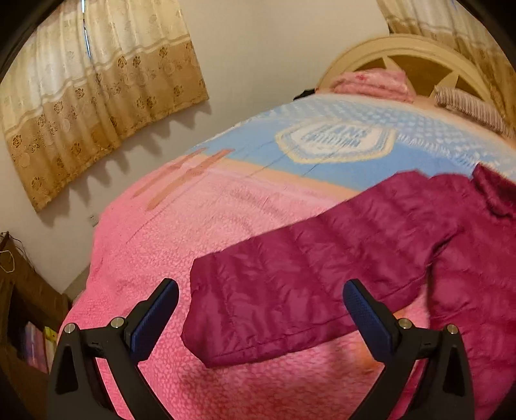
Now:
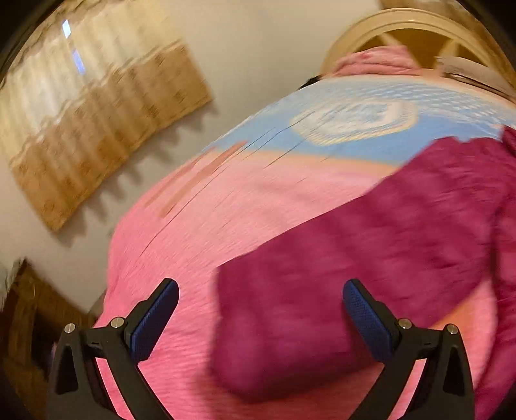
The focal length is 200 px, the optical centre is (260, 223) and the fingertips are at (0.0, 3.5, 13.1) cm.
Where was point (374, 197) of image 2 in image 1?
[330, 217]
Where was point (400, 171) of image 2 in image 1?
[358, 197]
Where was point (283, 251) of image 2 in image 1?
[248, 253]
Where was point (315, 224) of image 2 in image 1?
[278, 234]
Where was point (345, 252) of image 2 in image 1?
[299, 259]
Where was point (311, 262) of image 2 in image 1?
[269, 263]
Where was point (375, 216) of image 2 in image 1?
[328, 233]
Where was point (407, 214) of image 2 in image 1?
[355, 234]
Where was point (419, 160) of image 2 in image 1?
[378, 189]
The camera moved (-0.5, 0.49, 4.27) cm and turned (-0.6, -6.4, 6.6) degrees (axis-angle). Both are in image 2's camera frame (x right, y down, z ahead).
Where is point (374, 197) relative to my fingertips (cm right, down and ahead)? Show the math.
Same point in image 1: (330, 217)
Lens distortion: too large to triangulate
Estimated depth ≈ 16.9 cm
Right of the camera ≈ 11.0 cm
Down from the camera ≈ -2.5 cm
Offset = (right, down, depth) - fingertips = (11.0, -2.5, 16.9) - (0.0, 3.5, 13.1) = (11.0, -6.0, 3.8) cm
Would closing now pinch that exact spot? no
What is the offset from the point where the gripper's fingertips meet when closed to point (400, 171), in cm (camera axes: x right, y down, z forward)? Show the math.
Same point in image 1: (358, 197)
Lens distortion: too large to triangulate
Estimated depth ≈ 16.7 cm
Right of the camera ≈ 14.8 cm
Down from the camera ≈ -5.4 cm
Offset = (right, down, depth) - fingertips = (14.8, -5.4, 16.7) - (0.0, 3.5, 13.1) = (14.8, -8.9, 3.6) cm
Would closing now pinch that exact spot? no
